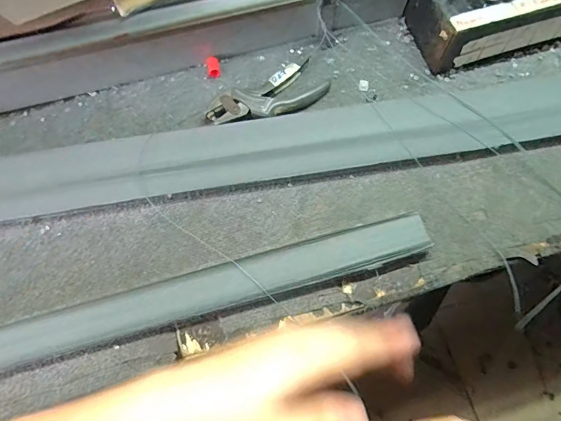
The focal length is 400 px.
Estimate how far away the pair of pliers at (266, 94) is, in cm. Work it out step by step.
Opposite edges: (222, 123), (328, 80)
True size across the view ~ 15.8 cm
Size in pixels = sqrt((328 - 222)**2 + (123 - 80)**2) = 114 px
Depth = focal length * true size / size in pixels = 400 * 15.8 / 114 = 55.4 cm
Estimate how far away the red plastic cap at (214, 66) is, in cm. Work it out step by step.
Opposite edges: (211, 56), (214, 78)
True size across the view ~ 3.2 cm
Size in pixels = sqrt((214 - 211)**2 + (78 - 56)**2) = 22 px
Depth = focal length * true size / size in pixels = 400 * 3.2 / 22 = 58.2 cm
